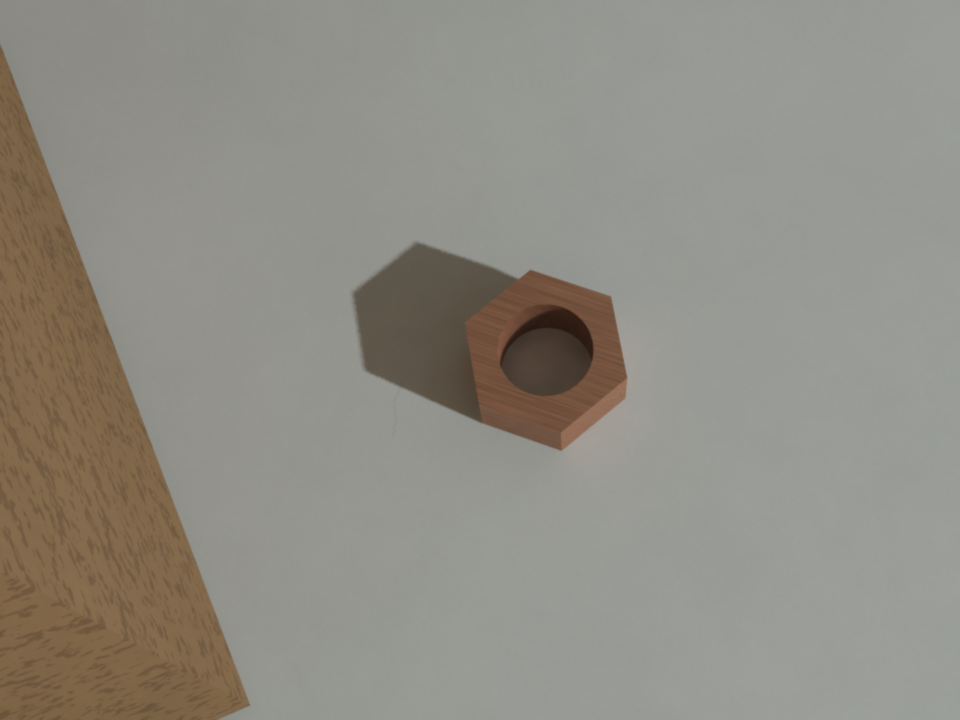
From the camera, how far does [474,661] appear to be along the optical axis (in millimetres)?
379

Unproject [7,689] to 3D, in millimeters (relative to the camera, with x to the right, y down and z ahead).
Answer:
(-73, 51, 274)

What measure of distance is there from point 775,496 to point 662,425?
1.14 inches

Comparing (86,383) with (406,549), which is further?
(406,549)

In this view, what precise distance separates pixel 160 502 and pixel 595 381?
9.5 cm

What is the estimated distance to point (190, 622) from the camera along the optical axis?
0.345 m

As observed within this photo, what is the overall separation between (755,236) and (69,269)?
152 millimetres

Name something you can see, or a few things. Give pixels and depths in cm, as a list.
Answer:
- nut [531,313]: 38.8 cm

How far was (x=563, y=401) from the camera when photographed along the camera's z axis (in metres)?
0.377

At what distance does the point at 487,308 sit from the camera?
384mm

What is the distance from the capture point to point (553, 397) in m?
0.377

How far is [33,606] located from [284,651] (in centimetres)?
15.0

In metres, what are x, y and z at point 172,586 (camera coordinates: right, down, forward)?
(-0.059, 0.044, 0.341)

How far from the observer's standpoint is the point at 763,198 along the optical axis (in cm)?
40.5

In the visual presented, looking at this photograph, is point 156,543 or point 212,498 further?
point 212,498

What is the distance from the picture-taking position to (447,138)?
414mm

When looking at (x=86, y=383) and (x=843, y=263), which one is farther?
(x=843, y=263)

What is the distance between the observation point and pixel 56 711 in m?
0.304
